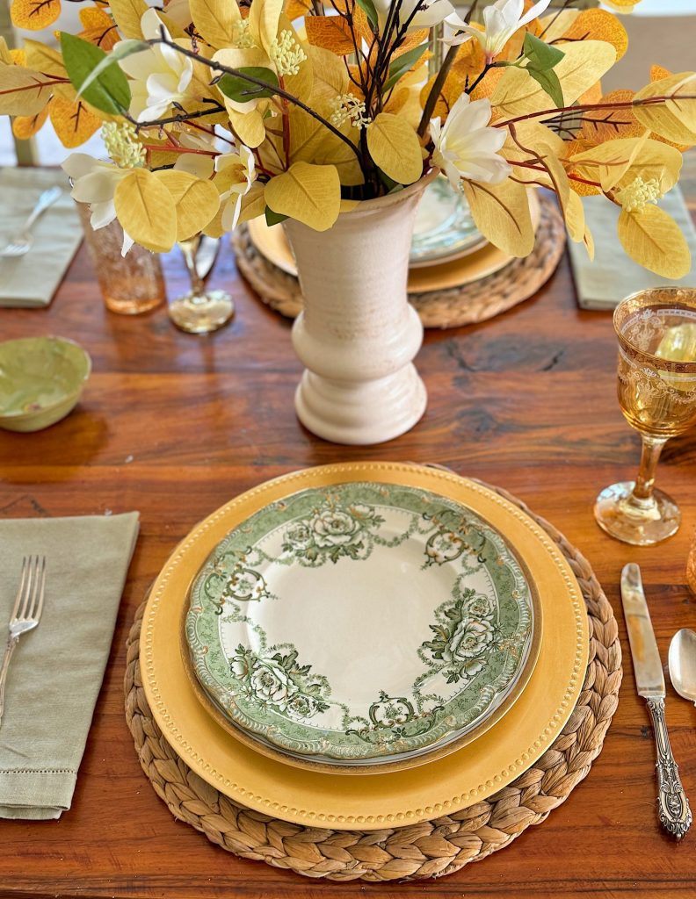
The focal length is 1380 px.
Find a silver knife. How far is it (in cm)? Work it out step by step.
Pixel: (654, 698)
Edge pixels: (627, 565), (681, 837)
Span in the image = sqrt((681 - 627)^2 + (837 - 565)^2) = 277 px
Actual span: about 21.0 cm
Depth = focal length * actual span / span in the image = 1380 * 21.0 / 277 = 104.6 cm
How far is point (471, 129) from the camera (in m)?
0.98
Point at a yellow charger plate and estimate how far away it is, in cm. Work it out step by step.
Pixel: (396, 786)
Edge pixels: (148, 700), (587, 652)
Span in the image = sqrt((587 - 148)^2 + (700 - 652)^2) = 442 px
Actual span: about 32.3 cm
Depth = focal length * actual span / span in the image = 1380 * 32.3 / 442 = 100.8 cm
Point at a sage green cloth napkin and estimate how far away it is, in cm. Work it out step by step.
Pixel: (613, 257)
Edge pixels: (576, 287), (688, 211)
Span in the image = sqrt((688 - 576)^2 + (287 - 211)^2) = 135 px
Actual span: about 14.4 cm
Depth = focal length * actual span / span in the image = 1380 * 14.4 / 135 = 147.2 cm
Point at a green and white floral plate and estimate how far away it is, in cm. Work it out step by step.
Pixel: (363, 625)
Edge pixels: (184, 630), (539, 620)
Span in the image = sqrt((539 - 184)^2 + (630 - 620)^2) = 355 px
Actual span: about 27.2 cm
Depth = focal length * actual span / span in the image = 1380 * 27.2 / 355 = 105.7 cm
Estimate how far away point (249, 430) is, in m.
1.30
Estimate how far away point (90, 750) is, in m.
1.03
